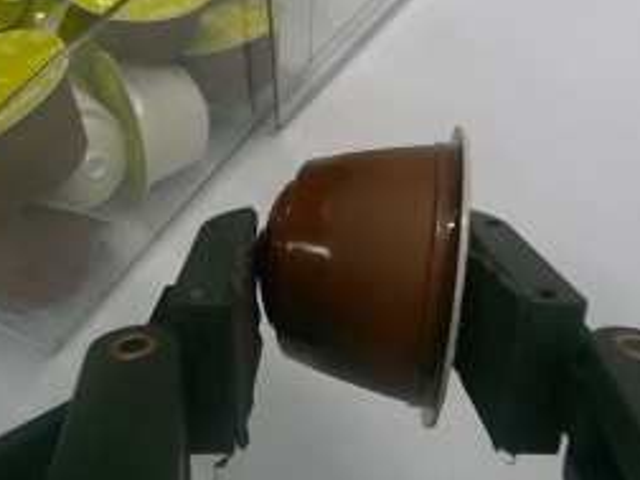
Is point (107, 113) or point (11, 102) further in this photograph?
point (107, 113)

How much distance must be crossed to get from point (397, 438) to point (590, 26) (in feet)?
0.73

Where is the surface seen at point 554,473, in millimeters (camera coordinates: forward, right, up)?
(180, 75, -74)

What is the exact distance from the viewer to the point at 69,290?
184 mm

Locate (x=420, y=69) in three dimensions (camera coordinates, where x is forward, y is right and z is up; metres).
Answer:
(0.259, 0.047, 0.080)

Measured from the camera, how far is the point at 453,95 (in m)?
0.25

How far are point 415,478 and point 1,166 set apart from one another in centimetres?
15.0

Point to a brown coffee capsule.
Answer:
(361,280)

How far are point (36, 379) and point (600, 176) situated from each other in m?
0.23

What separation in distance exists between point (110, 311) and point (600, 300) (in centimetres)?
18.1

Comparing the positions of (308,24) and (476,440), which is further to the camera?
(308,24)

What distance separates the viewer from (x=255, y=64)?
0.682 ft

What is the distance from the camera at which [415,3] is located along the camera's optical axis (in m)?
0.28

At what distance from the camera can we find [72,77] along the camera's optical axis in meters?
0.14

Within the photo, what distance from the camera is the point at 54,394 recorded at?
18.6cm

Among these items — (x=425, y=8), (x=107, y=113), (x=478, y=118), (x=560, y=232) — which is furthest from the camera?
(x=425, y=8)

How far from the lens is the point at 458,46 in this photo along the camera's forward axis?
26.6cm

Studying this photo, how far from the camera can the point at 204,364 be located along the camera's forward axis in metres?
0.07
